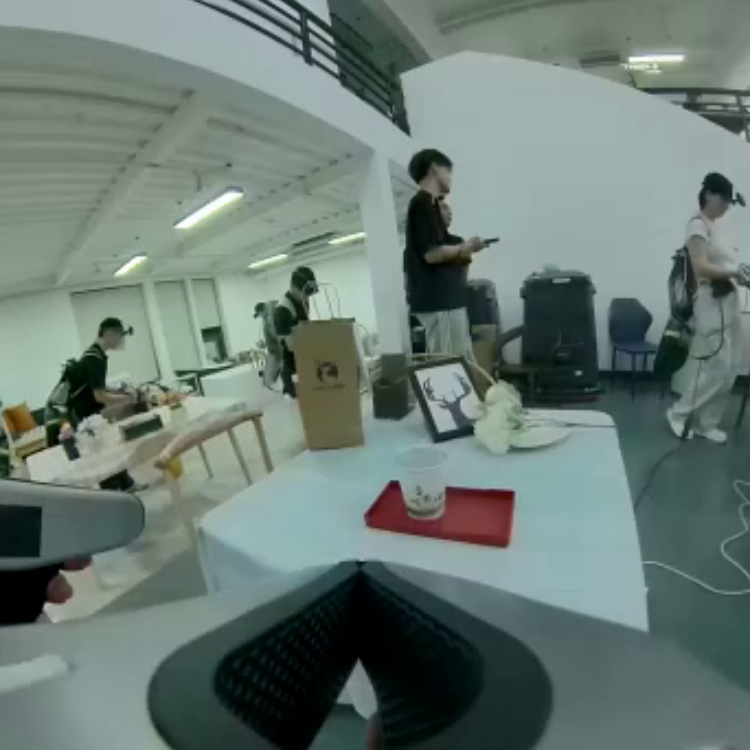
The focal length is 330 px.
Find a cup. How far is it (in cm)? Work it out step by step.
Location: (424, 507)
Edges: (421, 446), (421, 518)
Size in pixels = 518 - 446 = 72 px
Real size ≈ 10.1 cm
Depth = focal length * real size / size in pixels = 330 * 10.1 / 72 = 46.3 cm
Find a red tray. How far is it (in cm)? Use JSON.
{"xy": [476, 516], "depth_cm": 42.9}
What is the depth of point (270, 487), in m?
0.59
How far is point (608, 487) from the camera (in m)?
0.42
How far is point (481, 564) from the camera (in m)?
0.35
